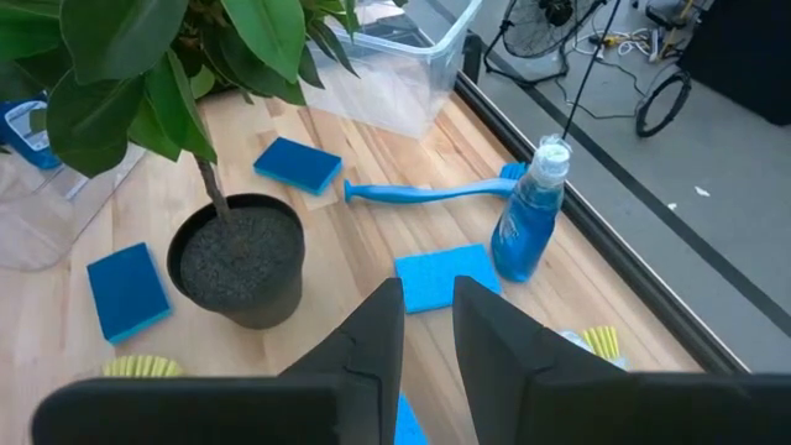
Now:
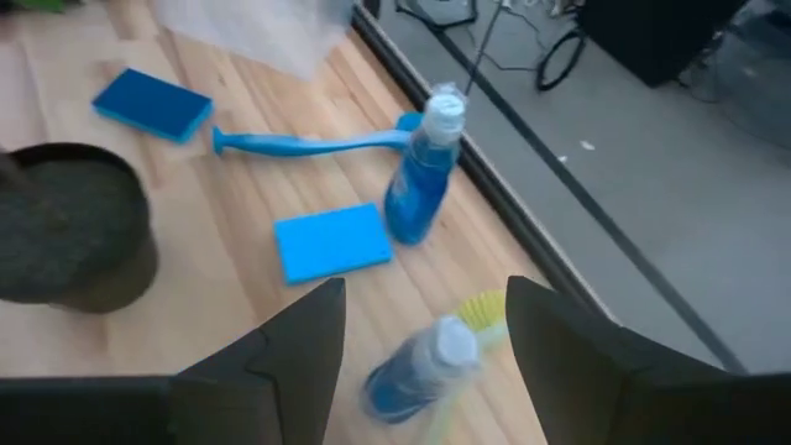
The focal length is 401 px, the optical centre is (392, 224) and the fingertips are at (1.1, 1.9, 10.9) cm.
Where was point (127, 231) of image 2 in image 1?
[290, 261]
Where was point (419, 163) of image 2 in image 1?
[528, 205]
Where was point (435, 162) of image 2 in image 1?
[544, 203]
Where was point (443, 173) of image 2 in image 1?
[550, 214]
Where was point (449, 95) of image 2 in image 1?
[554, 145]
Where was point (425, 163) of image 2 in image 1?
[534, 204]
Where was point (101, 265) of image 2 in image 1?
[272, 286]
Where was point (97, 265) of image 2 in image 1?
[268, 286]
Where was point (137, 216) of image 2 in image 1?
[298, 249]
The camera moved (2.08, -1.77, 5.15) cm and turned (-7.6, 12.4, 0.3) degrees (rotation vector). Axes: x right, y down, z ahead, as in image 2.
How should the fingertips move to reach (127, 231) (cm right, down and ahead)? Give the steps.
Match in image 1: (290, 261)
Lens distortion: small
Corrected for the turn = (290, 261) rotated by (7.6, -12.4, -0.3) degrees = (191, 209)
Parallax in x = 191 - 127 = 64 px
Pixels from centre = 191 - 392 = -201 px
Depth = (focal length * move right - pixels from centre * move ahead) / parallax = (401 * 2.08 - (-201) * 5.15) / 64 = (834.08 - (-1035.15)) / 64 = 1869.23 / 64 = 29.2 cm
Right of the camera = (x - centre x) * depth / focal length = (127 - 392) * 29.2 / 401 = -19.3 cm
Down from the camera = (y - centre y) * depth / focal length = (231 - 224) * 29.2 / 401 = 0.5 cm
From the fingertips = (right, down, depth) - fingertips = (-19.3, 0.5, 29.2) - (1.1, 1.9, 10.9) = (-20.4, -1.4, 18.3) cm
Between the fingers? no
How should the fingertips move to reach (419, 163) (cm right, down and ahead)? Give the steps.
Match in image 1: (528, 205)
Lens distortion: small
Corrected for the turn = (528, 205) rotated by (7.6, -12.4, -0.3) degrees = (437, 153)
Parallax in x = 437 - 419 = 18 px
Pixels from centre = 437 - 392 = 45 px
Depth = (focal length * move right - pixels from centre * move ahead) / parallax = (401 * 2.08 - 45 * 5.15) / 18 = (834.08 - 231.75) / 18 = 602.33 / 18 = 33.5 cm
Right of the camera = (x - centre x) * depth / focal length = (419 - 392) * 33.5 / 401 = 2.3 cm
Down from the camera = (y - centre y) * depth / focal length = (163 - 224) * 33.5 / 401 = -5.1 cm
From the fingertips = (right, down, depth) - fingertips = (2.3, -5.1, 33.5) - (1.1, 1.9, 10.9) = (1.2, -7.0, 22.6) cm
Between the fingers? no
